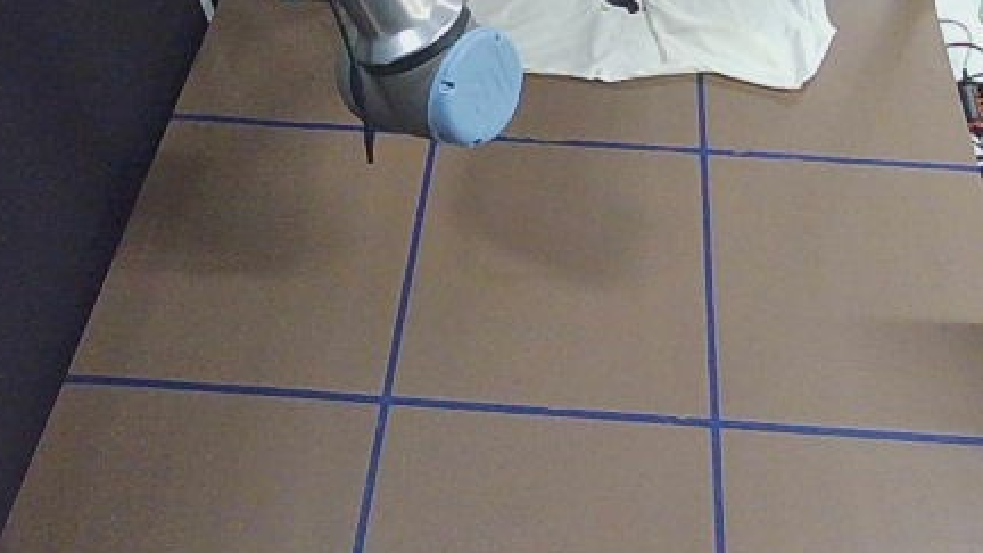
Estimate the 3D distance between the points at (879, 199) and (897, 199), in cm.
2.5
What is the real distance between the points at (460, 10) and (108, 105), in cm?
65.5
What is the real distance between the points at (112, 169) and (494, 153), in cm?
54.2
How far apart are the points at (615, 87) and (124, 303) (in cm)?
75.3
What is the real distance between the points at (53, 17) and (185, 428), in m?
0.52
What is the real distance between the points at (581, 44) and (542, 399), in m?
0.59
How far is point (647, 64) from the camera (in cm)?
132.1
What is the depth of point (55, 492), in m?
0.96
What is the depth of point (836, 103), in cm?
129.3
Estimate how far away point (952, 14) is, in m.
1.54
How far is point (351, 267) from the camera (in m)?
1.12
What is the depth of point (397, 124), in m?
0.84
